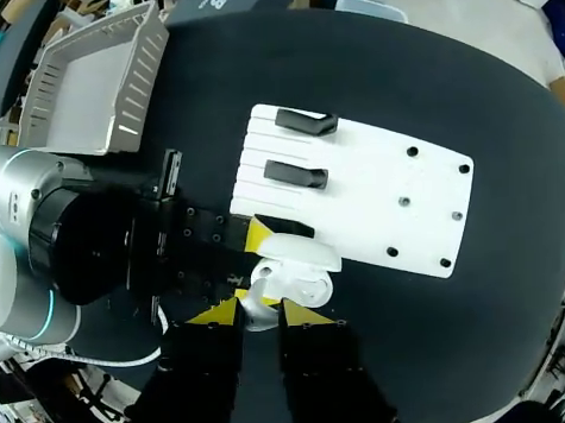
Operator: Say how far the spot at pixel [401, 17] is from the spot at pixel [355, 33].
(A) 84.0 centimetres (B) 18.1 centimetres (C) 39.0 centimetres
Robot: A
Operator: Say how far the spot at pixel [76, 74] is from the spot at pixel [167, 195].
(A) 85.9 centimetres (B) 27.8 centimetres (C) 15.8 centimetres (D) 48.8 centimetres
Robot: D
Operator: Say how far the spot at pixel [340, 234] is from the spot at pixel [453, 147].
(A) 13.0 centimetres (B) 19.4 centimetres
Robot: B
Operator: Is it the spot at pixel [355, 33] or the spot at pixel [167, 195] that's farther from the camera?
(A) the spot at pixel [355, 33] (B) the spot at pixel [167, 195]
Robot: A
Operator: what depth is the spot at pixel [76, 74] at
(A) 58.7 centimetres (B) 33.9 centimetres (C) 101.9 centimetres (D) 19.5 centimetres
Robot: B
